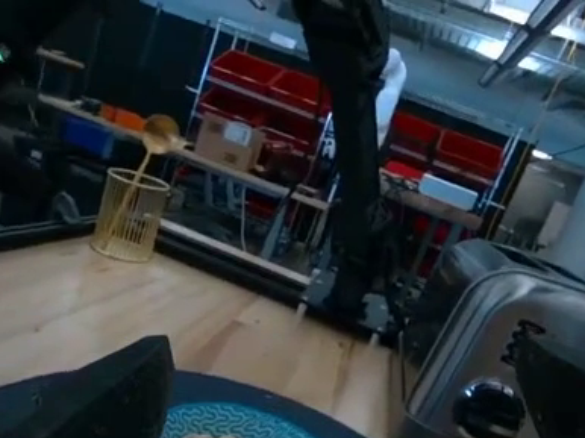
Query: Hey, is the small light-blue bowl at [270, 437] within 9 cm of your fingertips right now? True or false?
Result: False
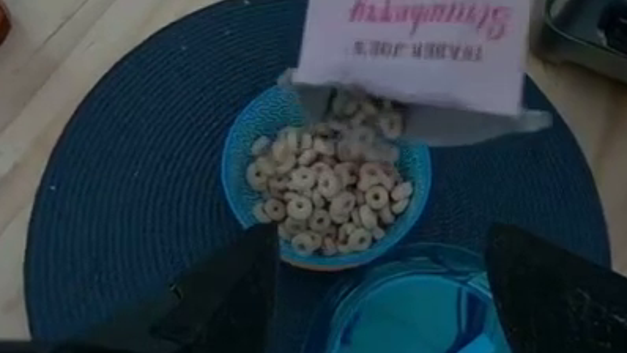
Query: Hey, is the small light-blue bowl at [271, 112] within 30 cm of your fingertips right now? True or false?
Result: True
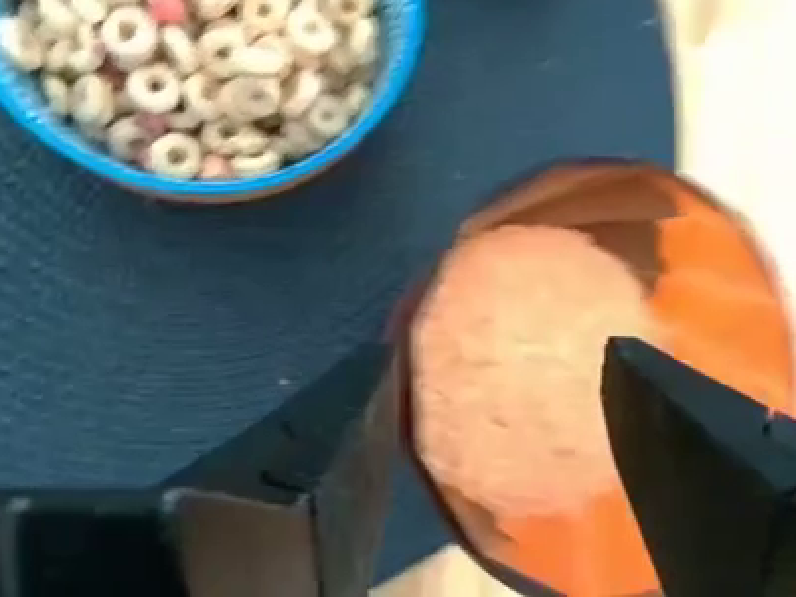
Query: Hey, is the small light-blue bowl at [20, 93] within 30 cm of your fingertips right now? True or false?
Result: True
